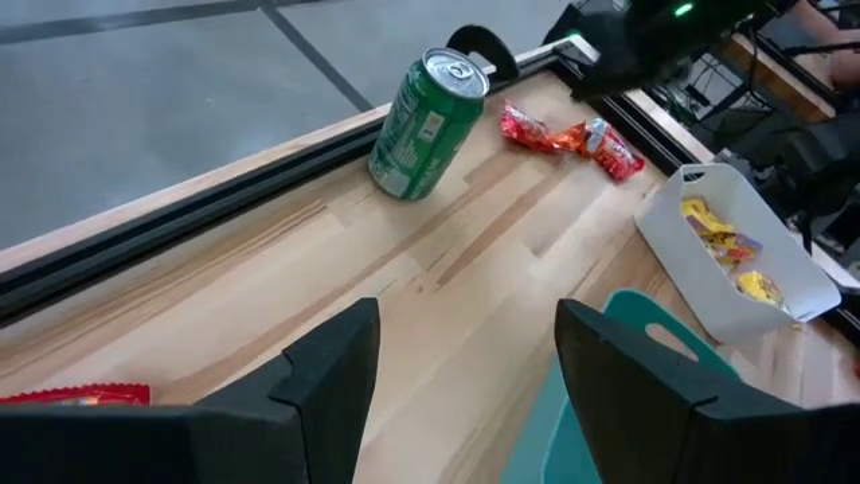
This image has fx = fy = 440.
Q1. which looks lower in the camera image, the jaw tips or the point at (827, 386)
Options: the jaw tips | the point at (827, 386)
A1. the point at (827, 386)

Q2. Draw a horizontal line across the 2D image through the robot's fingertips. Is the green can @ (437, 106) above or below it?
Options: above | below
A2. above

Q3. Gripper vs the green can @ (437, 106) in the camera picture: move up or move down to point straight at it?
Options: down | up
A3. up

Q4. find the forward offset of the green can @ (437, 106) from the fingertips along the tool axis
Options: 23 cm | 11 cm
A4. 23 cm

